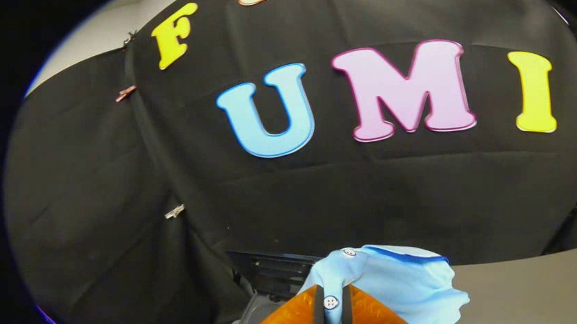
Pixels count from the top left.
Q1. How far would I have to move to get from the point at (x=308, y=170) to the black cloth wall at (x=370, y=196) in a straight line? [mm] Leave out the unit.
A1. 230

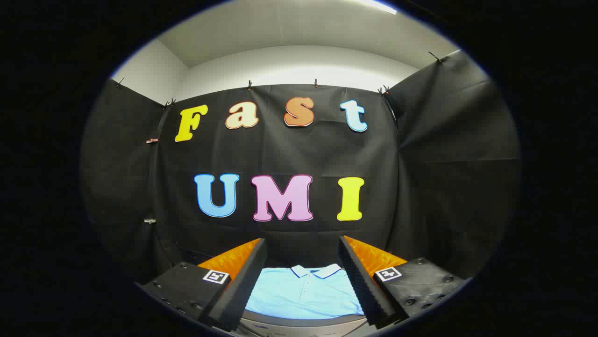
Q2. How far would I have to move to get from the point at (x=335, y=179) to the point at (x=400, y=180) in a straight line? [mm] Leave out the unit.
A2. 482

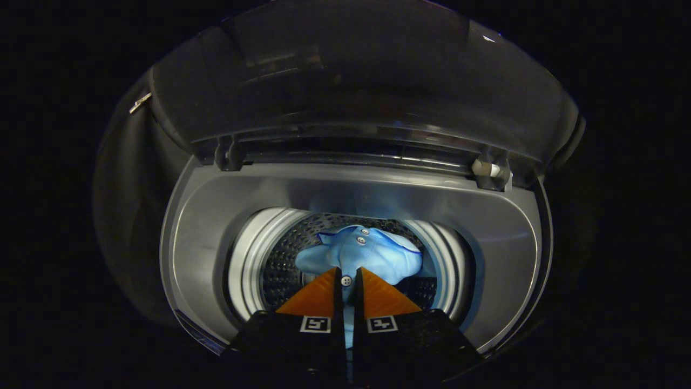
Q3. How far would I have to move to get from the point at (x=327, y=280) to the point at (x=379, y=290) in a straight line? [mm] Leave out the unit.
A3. 41

